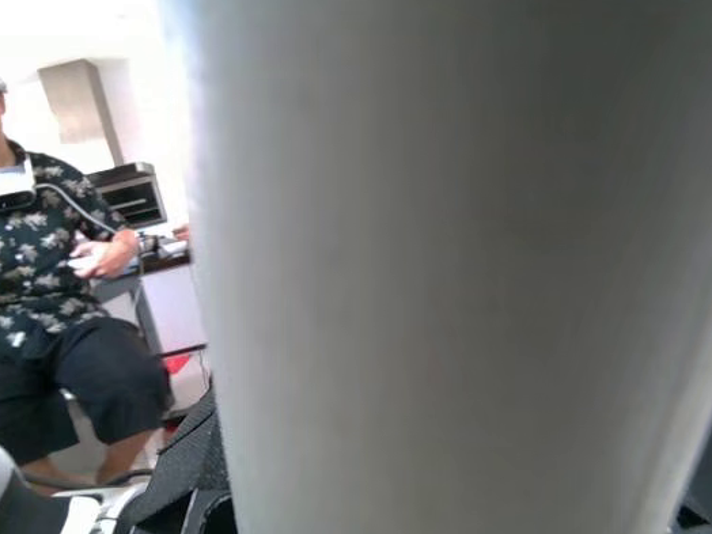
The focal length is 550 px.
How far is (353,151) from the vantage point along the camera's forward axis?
0.045 m

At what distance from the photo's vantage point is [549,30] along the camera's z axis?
0.131 feet

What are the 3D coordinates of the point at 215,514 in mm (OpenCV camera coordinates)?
(-17, 30, 65)

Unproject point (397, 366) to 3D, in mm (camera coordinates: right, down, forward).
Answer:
(4, 9, 51)

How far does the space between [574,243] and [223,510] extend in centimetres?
5.1

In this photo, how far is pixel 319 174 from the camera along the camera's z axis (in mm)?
46

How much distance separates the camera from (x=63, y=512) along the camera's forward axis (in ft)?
1.033

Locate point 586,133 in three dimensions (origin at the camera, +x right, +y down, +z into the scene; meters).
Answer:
(0.018, -0.010, 0.042)

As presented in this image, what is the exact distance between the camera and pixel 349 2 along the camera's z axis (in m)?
0.041

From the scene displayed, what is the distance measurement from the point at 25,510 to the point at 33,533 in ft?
0.046

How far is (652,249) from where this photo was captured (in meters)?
0.046

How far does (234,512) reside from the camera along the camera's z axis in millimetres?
66

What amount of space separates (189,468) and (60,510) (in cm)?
31.4

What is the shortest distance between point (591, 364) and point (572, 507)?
0.017 meters

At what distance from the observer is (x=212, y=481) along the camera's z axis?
0.220 feet

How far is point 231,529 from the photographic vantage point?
66 mm
